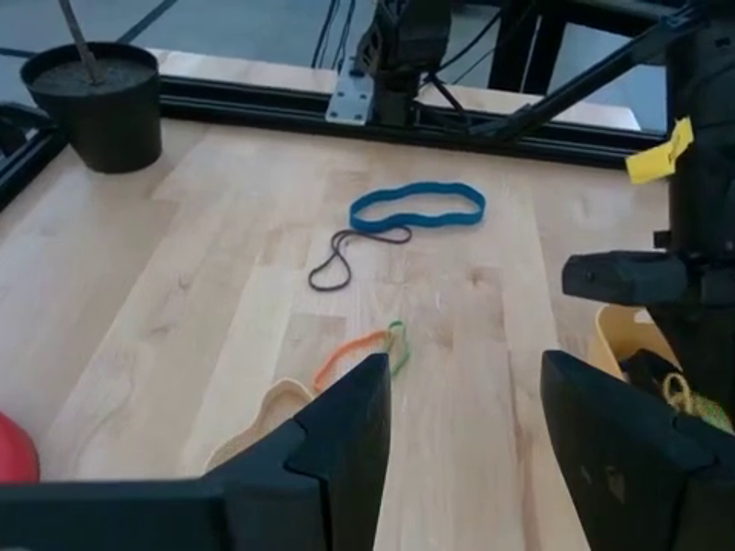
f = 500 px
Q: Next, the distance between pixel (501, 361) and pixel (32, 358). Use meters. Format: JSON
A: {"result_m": 0.365}
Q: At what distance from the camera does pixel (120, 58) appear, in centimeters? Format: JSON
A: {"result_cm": 55.0}
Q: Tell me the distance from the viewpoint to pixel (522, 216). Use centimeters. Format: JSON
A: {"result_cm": 54.0}
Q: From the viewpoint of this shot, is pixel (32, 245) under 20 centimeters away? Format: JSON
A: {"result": false}
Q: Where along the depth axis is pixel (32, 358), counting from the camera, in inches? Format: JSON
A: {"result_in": 15.7}
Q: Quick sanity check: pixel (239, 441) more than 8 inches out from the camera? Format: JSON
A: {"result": true}
